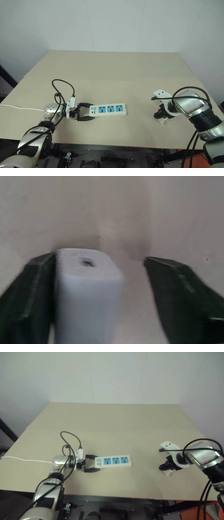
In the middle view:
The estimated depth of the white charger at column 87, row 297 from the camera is 8cm.
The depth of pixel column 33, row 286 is 7cm.
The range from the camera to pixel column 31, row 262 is 8cm.
